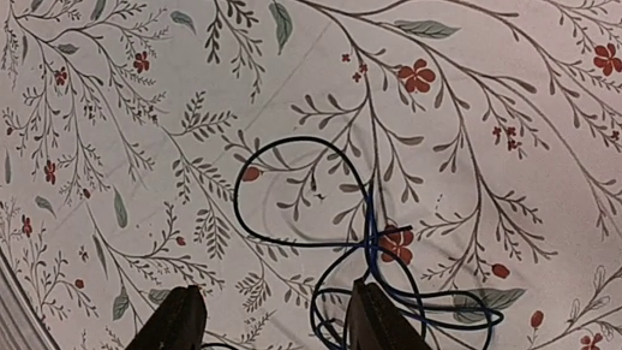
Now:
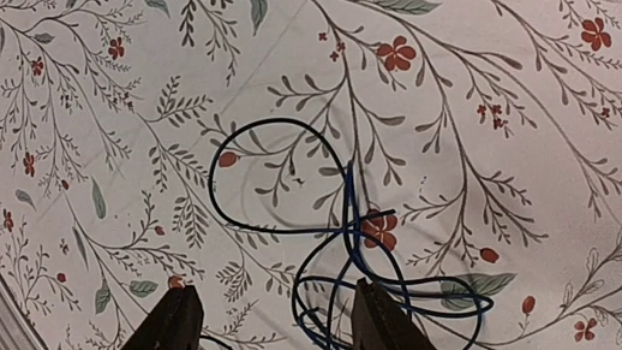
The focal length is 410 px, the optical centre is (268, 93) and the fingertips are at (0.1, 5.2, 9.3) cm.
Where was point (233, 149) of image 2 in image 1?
[256, 164]
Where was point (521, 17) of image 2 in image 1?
[537, 42]
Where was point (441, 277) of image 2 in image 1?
[454, 291]
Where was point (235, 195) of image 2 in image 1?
[257, 209]
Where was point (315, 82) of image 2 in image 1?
[337, 101]
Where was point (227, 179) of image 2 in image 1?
[250, 193]
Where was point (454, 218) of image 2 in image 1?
[468, 234]
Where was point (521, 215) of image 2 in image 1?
[532, 233]
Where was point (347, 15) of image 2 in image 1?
[370, 37]
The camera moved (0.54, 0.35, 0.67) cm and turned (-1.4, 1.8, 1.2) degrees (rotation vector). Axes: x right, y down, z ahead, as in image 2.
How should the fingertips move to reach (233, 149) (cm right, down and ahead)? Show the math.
Match in image 1: (256, 164)
Lens distortion: small
Corrected for the turn = (256, 164) rotated by (1.4, -1.8, -1.2) degrees = (245, 154)
Disparity in x = 245 - 233 = 12 px
Pixels from centre = 245 - 268 = -23 px
Depth = (focal length * move right - pixels from centre * move ahead) / disparity = (410 * 0.54 - (-23) * 0.67) / 12 = (221.4 - (-15.41)) / 12 = 236.81 / 12 = 19.7 cm
Right of the camera = (x - centre x) * depth / focal length = (233 - 268) * 19.7 / 410 = -1.7 cm
Down from the camera = (y - centre y) * depth / focal length = (149 - 93) * 19.7 / 410 = 2.7 cm
Offset = (right, down, depth) - fingertips = (-1.7, 2.7, 19.7) - (0.1, 5.2, 9.3) = (-1.8, -2.5, 10.4) cm
Between the fingers? no
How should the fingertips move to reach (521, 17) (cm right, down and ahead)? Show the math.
Match in image 1: (537, 42)
Lens distortion: too large to triangulate
Depth by eye ≈ 14.7 cm
Right of the camera ≈ 10.6 cm
Down from the camera ≈ -3.2 cm
Offset = (right, down, depth) - fingertips = (10.6, -3.2, 14.7) - (0.1, 5.2, 9.3) = (10.5, -8.4, 5.4) cm
Between the fingers? no
